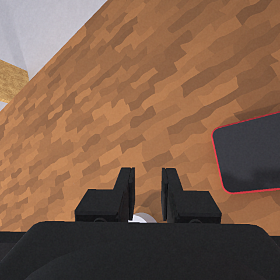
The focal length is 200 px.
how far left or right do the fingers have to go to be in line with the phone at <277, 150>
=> Right: 11.9cm.
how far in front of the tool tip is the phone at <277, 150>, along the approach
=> Around 5.7cm.
